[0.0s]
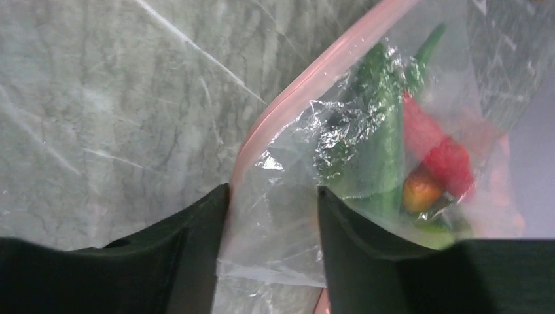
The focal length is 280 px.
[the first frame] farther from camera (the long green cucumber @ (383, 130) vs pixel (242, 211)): the long green cucumber @ (383, 130)
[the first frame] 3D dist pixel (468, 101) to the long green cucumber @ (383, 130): 0.244 m
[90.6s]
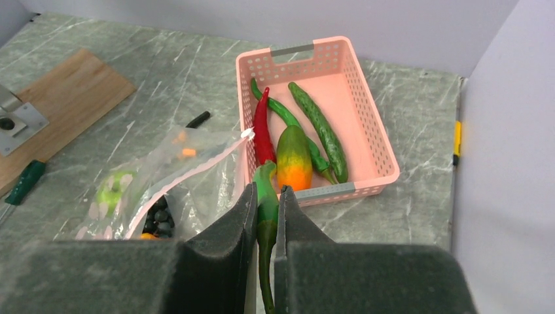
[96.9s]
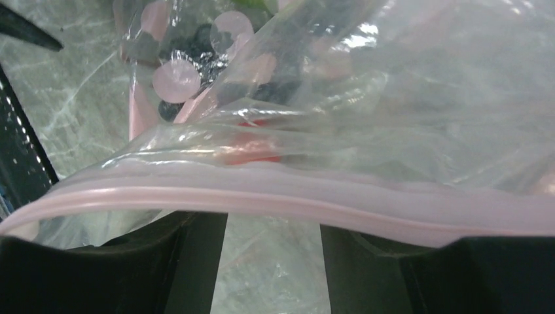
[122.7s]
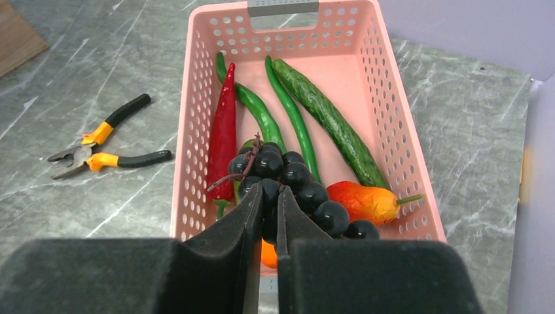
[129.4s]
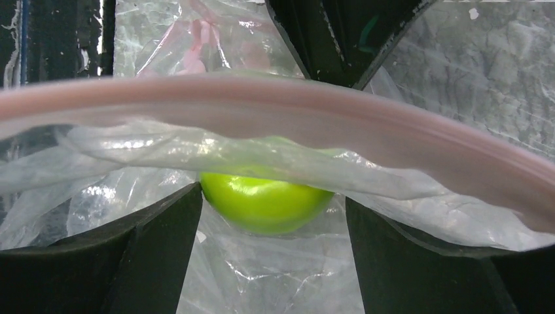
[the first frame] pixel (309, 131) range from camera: 0.151 m
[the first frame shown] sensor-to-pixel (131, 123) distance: 0.153 m
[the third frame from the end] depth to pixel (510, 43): 0.175 m
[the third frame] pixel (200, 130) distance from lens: 0.205 m
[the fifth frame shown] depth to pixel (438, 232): 0.193 m
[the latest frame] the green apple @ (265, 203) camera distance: 0.144 m
